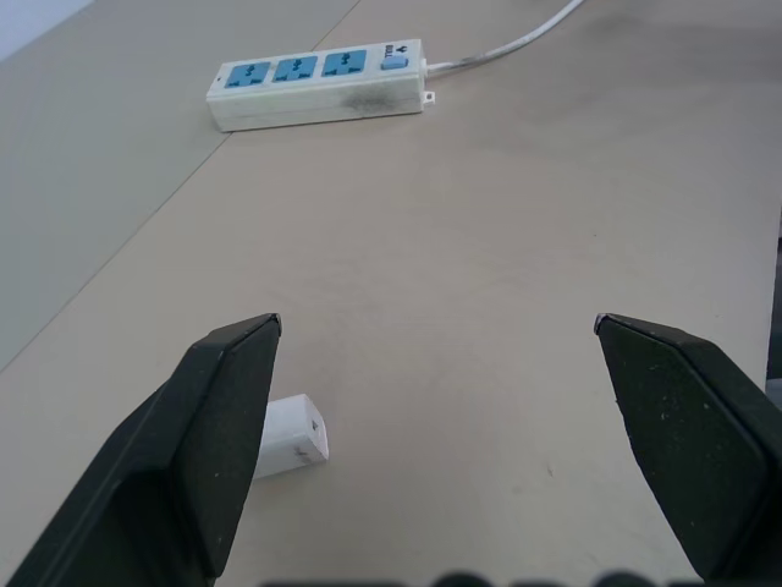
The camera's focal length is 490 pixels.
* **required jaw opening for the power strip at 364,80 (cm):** 5.6
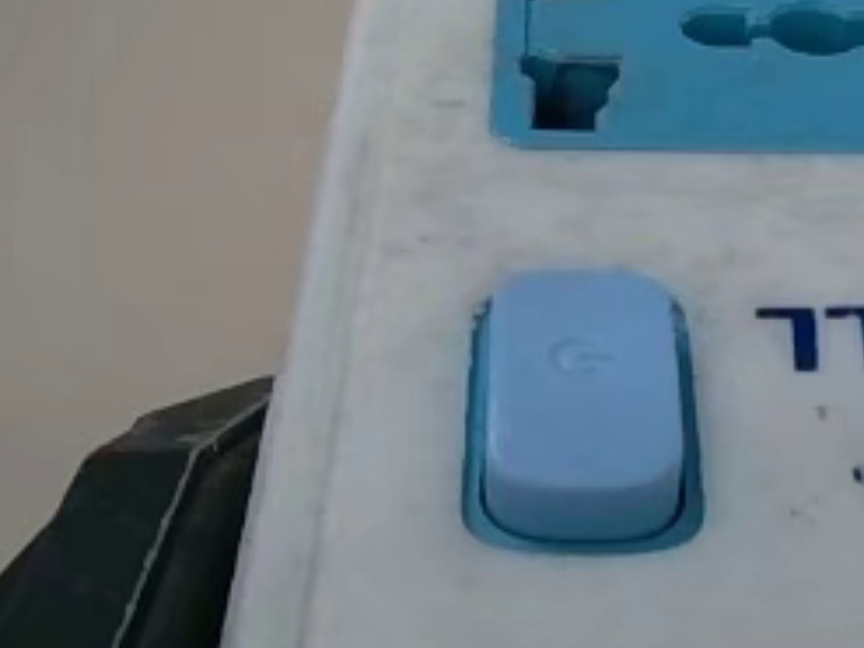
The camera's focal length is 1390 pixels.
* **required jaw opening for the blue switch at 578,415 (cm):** 1.0
